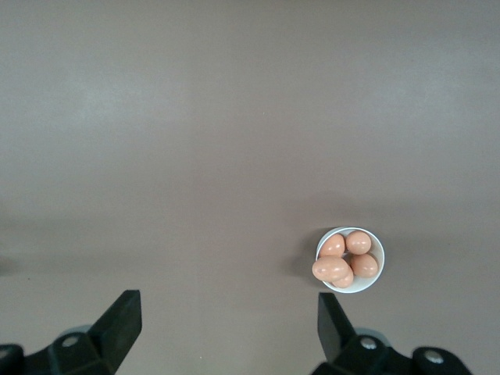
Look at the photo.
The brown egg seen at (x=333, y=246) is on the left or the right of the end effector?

Right.

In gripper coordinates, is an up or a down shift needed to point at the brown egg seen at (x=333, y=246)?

Down.

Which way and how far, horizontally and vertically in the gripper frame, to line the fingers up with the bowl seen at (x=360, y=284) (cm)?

Right 20.5 cm / down 15.1 cm.

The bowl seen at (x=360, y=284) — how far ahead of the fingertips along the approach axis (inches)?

Roughly 13.7 in.

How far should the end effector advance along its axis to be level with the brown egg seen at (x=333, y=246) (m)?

Roughly 0.344 m.

